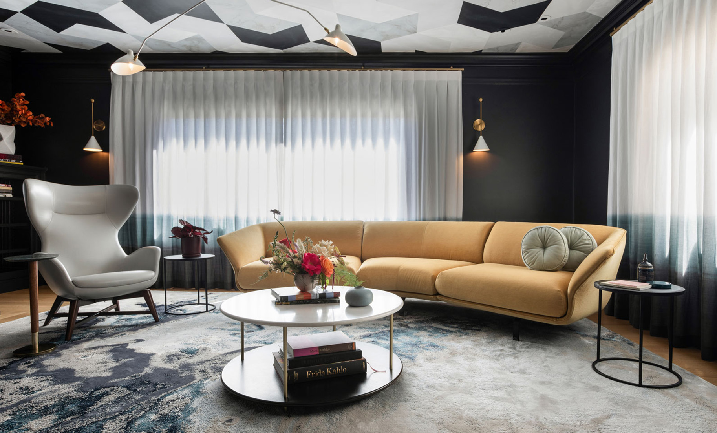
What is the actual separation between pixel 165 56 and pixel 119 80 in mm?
584

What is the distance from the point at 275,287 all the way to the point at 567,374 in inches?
82.8

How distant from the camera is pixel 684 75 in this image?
2572 mm

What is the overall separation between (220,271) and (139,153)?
62.7 inches

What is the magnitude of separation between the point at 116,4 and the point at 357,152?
253cm

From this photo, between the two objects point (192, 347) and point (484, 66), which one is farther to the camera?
point (484, 66)

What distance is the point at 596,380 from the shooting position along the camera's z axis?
1.95 meters

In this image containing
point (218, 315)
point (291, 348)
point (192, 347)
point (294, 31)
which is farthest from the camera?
point (294, 31)

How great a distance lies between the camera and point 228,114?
4.50m

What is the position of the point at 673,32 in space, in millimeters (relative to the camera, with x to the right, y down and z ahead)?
(2090, -1221, 2668)

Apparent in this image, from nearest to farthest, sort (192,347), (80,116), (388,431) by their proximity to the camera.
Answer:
(388,431)
(192,347)
(80,116)

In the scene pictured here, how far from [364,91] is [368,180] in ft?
3.24

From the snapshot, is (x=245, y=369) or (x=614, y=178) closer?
(x=245, y=369)

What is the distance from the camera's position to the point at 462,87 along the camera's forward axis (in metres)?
4.53

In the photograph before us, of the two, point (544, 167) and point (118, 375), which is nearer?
point (118, 375)

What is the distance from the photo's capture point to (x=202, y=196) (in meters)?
4.49

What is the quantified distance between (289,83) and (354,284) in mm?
3160

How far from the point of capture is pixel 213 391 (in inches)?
71.3

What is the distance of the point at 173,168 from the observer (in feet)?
14.8

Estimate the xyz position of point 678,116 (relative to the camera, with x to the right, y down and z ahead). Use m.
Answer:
(2.10, -0.66, 2.63)

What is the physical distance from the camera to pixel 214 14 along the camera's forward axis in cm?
350

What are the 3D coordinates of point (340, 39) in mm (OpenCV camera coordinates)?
(-107, -1064, 2418)

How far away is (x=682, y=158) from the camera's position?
2586 mm
